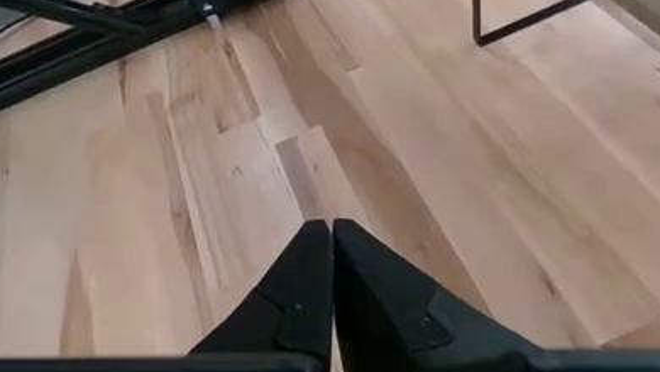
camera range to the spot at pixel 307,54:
54.3 centimeters.
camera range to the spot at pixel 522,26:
50.0 centimeters.
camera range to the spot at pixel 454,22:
52.2 centimeters.
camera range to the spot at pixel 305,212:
43.7 centimeters.
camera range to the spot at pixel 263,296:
7.3 centimeters.
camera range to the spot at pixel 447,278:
38.3 centimeters.
